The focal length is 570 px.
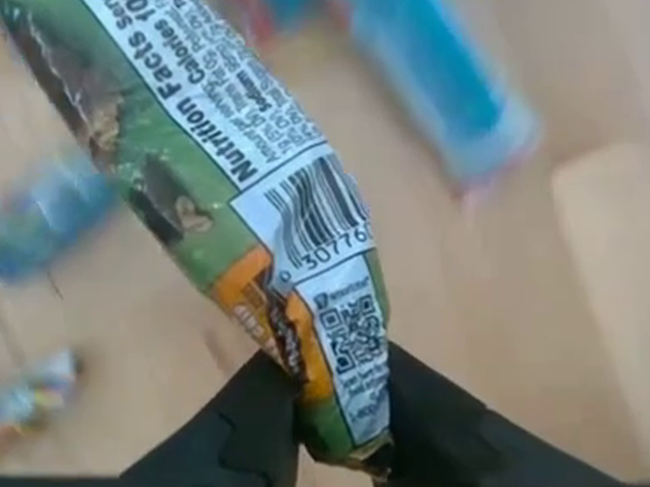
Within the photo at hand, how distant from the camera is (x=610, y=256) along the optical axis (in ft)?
0.833

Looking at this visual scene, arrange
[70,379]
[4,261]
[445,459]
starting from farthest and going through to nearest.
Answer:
[70,379] > [4,261] > [445,459]

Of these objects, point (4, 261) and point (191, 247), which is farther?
point (4, 261)

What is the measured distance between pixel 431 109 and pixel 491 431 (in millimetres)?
167

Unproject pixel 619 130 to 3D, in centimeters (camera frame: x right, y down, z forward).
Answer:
(12.2, -4.7, 24.9)

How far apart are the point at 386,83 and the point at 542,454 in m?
0.196

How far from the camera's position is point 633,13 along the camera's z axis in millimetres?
244

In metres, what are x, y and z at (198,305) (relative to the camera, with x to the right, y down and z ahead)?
(-0.055, 0.027, 0.240)

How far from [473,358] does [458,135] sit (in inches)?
3.83

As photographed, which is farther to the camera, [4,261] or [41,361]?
[41,361]

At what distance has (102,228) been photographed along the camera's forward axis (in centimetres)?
23.3

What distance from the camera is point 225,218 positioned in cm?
7.8

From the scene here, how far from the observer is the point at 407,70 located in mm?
211

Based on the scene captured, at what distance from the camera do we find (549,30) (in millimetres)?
242

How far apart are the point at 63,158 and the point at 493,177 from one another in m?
0.180

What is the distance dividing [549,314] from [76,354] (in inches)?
8.16

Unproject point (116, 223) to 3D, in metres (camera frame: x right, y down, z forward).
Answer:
(-0.089, -0.009, 0.233)

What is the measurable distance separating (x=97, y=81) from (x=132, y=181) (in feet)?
0.050

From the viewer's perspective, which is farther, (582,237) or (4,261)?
(582,237)

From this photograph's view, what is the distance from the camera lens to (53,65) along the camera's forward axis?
82 millimetres

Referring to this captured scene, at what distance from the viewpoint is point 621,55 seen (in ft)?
0.806

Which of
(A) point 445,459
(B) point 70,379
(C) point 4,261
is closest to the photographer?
(A) point 445,459

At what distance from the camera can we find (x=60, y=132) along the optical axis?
228mm
